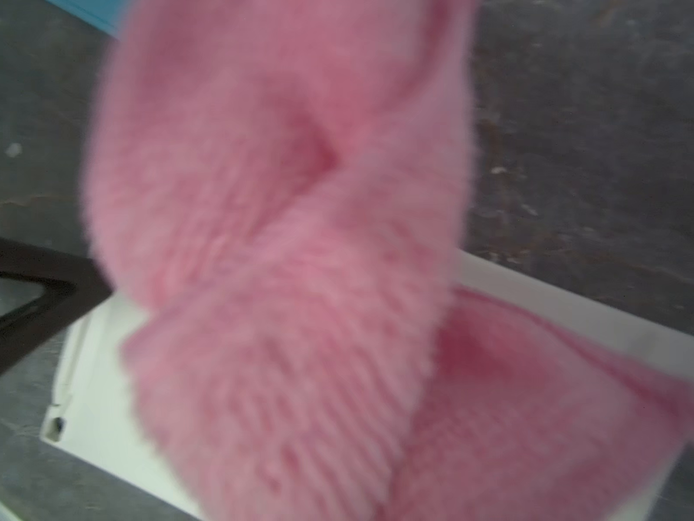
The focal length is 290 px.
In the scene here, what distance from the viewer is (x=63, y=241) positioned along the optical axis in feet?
0.444

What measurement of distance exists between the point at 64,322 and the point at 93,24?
0.424 feet

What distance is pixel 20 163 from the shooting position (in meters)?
0.136

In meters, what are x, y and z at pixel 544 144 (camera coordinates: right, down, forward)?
(0.078, -0.043, 0.120)

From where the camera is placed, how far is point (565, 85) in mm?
119

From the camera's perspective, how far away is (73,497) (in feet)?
0.459

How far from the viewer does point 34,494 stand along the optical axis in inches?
5.57

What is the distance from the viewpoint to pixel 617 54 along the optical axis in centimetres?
11.7

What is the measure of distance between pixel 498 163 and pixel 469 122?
0.019 m

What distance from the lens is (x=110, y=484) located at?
13.8 cm

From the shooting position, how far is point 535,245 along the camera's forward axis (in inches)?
4.76

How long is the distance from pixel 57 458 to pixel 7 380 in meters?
0.046

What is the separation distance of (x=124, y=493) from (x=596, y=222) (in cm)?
23.9

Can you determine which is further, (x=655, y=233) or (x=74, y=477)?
(x=74, y=477)

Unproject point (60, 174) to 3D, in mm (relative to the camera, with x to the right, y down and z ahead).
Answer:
(-141, -39, 134)

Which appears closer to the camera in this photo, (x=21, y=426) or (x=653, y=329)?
(x=653, y=329)

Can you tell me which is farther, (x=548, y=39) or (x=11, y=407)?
(x=11, y=407)

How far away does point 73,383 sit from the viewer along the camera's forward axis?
0.136 m

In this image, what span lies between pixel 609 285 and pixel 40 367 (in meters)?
0.260

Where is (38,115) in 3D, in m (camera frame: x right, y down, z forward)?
(-0.153, -0.067, 0.134)

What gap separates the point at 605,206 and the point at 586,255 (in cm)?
1.9
